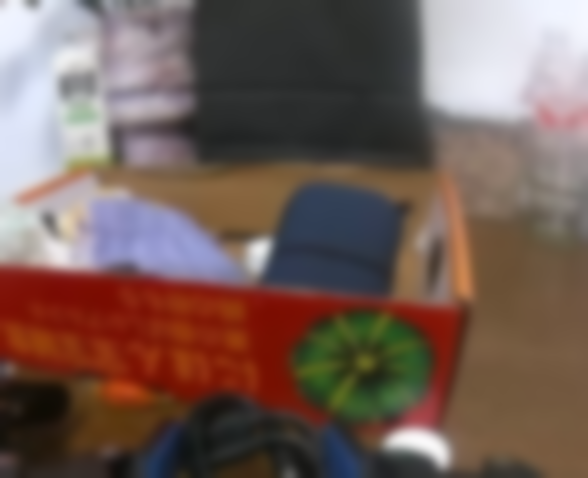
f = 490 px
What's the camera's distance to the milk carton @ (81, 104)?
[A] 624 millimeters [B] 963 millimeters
A
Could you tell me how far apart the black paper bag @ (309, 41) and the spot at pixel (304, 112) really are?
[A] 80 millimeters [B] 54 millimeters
A
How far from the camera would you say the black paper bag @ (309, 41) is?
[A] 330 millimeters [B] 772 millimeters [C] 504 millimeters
C
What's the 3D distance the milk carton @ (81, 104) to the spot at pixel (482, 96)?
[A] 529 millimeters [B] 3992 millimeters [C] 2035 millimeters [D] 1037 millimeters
A
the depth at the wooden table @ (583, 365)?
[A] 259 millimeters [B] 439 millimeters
A
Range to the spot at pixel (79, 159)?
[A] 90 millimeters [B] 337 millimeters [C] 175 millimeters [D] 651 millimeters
D
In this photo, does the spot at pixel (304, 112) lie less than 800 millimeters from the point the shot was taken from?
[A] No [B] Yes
B
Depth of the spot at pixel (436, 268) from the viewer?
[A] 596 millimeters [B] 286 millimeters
B
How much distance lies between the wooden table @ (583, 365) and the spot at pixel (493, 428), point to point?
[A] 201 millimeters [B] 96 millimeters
B
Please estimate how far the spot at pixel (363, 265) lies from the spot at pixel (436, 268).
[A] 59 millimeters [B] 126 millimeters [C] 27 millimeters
A
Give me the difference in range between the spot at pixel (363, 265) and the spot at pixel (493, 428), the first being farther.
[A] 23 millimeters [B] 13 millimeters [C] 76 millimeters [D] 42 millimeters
D
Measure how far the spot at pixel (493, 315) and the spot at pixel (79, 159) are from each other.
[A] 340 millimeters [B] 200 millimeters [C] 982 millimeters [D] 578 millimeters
D
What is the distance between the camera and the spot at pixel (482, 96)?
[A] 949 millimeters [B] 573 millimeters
B
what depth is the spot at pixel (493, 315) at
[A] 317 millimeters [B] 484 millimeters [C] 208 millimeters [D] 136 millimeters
A
